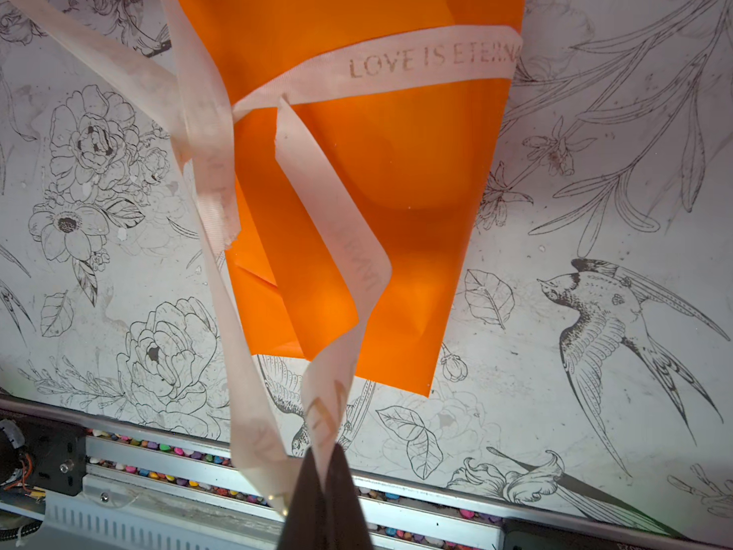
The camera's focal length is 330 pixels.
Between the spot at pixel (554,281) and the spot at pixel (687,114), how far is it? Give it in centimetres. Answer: It comes to 13.1 cm.
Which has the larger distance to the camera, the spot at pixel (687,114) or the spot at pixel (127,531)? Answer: The spot at pixel (127,531) is farther.
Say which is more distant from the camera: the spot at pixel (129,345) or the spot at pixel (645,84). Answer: Looks like the spot at pixel (129,345).
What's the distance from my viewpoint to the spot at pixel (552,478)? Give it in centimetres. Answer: Close to 28.6 cm.
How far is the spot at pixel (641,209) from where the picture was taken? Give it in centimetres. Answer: Depth: 26.4 cm.
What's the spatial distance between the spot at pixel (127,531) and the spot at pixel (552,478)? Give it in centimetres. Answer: Straight line: 41.1 cm.
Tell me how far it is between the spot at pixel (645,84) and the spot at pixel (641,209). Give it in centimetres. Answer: About 7.9 cm.
